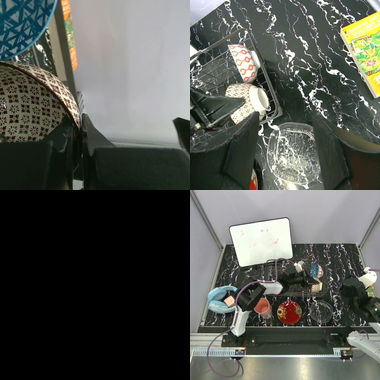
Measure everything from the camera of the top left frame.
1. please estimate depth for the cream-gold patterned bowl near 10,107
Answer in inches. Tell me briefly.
Somewhere near 6.0 inches.
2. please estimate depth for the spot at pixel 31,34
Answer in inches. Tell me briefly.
Somewhere near 4.9 inches.
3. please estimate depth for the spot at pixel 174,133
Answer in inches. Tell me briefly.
Somewhere near 28.0 inches.
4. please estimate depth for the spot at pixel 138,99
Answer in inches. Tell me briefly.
Somewhere near 25.0 inches.
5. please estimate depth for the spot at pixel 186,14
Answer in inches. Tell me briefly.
Somewhere near 18.1 inches.
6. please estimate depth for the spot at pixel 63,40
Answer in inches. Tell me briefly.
Somewhere near 15.1 inches.
